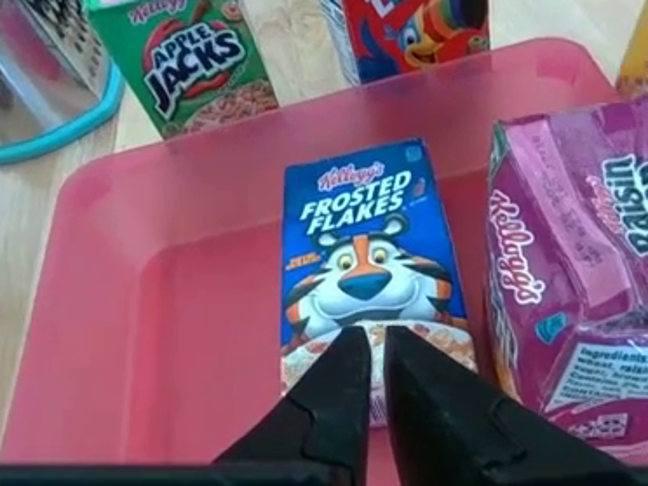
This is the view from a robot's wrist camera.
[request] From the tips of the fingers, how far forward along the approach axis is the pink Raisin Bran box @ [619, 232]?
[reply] 2.7 centimeters
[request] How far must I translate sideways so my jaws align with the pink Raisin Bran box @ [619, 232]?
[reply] 5.9 centimeters right
